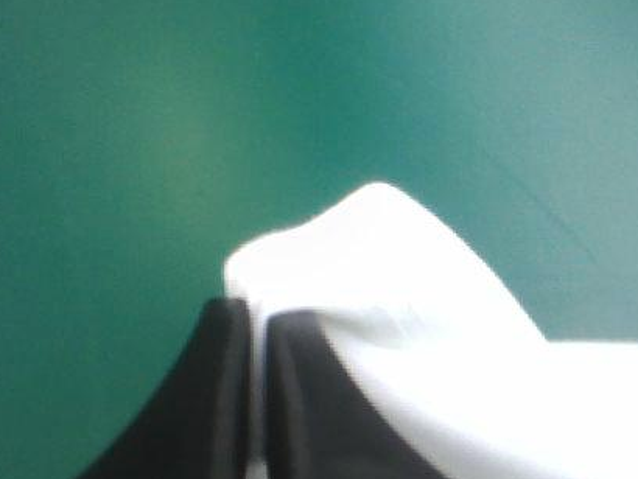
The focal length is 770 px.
Compute the depth of the spot at pixel (520, 160) in camera coordinates. About 34.4 cm
what depth is the spot at pixel (125, 347) at About 38.5 cm
Based on this photo, what's the distance between the spot at pixel (3, 238) and the spot at pixel (520, 160)? About 28.0 cm
What's the range from the camera to the spot at pixel (30, 66)? About 45.3 cm
Camera distance of the spot at pixel (182, 142)? About 40.3 cm
What is the depth value of the spot at pixel (151, 108)? About 41.6 cm
what's the real distance the spot at pixel (125, 347) to the spot at pixel (182, 142) About 10.9 cm
